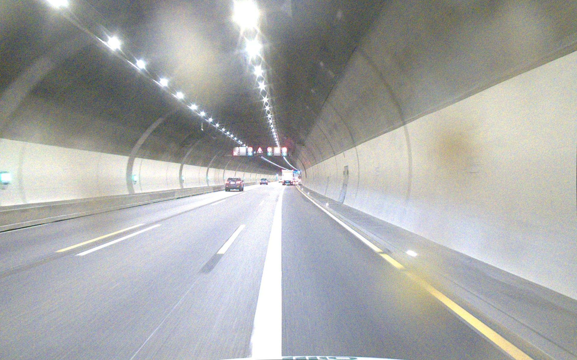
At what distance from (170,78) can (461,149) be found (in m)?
25.0

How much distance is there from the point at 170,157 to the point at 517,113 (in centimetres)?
4894

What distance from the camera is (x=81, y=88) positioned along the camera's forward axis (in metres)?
25.4

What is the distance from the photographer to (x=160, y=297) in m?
6.37

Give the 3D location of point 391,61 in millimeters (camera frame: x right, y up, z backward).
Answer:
(2642, 2977, -13054)

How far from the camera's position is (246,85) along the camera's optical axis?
3532 cm

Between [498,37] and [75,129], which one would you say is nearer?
[498,37]

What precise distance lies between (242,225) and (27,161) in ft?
49.0

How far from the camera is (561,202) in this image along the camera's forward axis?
672cm

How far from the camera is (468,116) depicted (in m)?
9.98

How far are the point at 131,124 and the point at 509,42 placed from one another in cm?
3219

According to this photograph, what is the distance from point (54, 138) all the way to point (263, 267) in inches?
876

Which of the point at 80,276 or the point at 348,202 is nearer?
the point at 80,276

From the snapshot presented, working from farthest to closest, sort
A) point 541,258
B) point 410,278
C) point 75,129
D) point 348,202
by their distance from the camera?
point 75,129
point 348,202
point 410,278
point 541,258

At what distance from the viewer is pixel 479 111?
9.38m

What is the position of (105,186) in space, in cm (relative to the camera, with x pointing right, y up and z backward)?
(-1365, -62, -3537)

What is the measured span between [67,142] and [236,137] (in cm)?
4815

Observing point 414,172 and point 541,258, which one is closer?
point 541,258

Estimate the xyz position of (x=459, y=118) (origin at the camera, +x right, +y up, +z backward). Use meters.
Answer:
(3.54, 1.18, -10.35)

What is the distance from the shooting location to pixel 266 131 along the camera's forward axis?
71499mm

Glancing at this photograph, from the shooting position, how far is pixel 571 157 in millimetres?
6572

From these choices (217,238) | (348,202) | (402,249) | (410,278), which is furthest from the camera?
(348,202)

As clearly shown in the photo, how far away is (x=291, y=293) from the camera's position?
662cm
